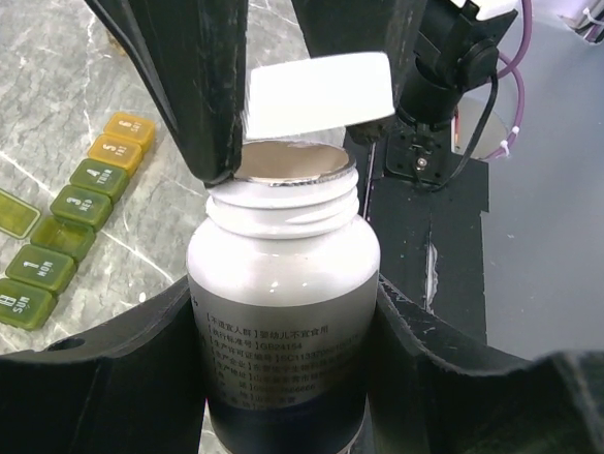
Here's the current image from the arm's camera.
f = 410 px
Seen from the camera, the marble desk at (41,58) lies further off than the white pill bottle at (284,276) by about 13.9 inches.
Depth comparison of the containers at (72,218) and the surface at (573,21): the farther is the surface at (573,21).
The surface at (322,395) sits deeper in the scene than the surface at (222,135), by 1.0 inches.
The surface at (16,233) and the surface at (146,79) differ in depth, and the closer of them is the surface at (146,79).
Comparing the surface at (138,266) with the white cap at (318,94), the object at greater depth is the surface at (138,266).
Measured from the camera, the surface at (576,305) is 14.4 inches away.
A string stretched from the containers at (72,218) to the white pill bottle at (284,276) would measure 11.9 inches.
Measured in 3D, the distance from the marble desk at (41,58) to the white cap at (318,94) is 19.3 inches.
